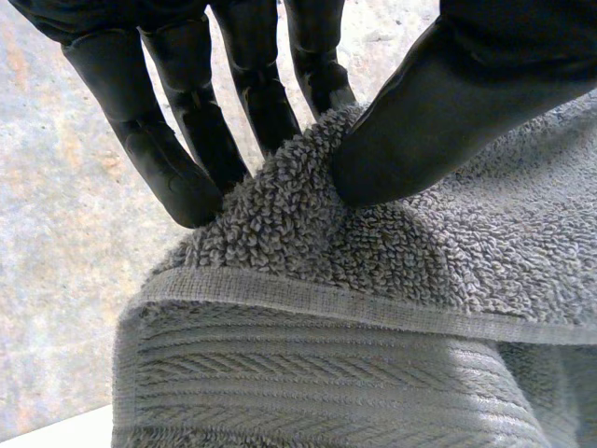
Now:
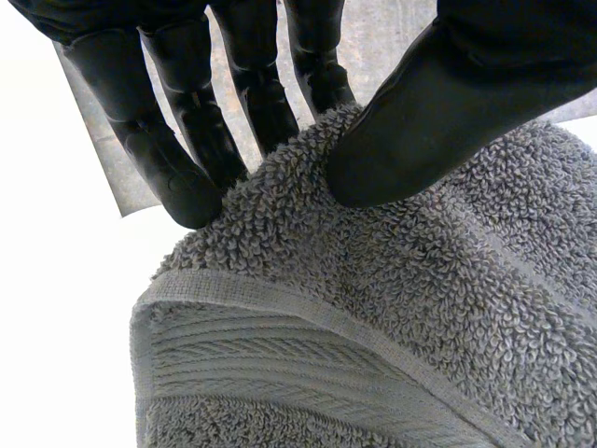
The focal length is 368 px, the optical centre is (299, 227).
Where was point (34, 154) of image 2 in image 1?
out of view
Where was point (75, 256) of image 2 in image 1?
out of view
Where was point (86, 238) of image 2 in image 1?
out of view
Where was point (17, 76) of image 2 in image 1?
out of view
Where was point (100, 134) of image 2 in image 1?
out of view
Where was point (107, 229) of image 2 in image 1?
out of view
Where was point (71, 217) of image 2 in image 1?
out of view
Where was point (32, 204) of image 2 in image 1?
out of view
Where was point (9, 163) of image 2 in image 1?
out of view
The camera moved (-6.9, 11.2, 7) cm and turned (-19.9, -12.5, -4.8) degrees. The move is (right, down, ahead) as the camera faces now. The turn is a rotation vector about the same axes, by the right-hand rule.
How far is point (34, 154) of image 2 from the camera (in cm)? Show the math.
In image 1: out of view, so can't triangulate
Estimated depth ≈ 48.6 cm
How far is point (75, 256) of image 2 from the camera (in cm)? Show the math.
In image 1: out of view, so can't triangulate
Estimated depth ≈ 51.1 cm
